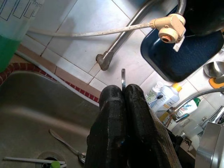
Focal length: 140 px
Would you say the surface at (x=137, y=39) or the surface at (x=15, y=63) is farther from the camera? the surface at (x=137, y=39)
Tell me how far into the scene the surface at (x=66, y=24) sits, measured from the camera. 16.1 inches
Report the depth value at the spoon at (x=66, y=145). 17.4 inches
Depth to the surface at (x=30, y=156), please. 13.7 inches
From the camera, how far is the surface at (x=1, y=79)? 10.7 inches
What is the depth value of the surface at (x=74, y=51)? 18.0 inches
camera to the surface at (x=193, y=36) distance pls 18.6 inches
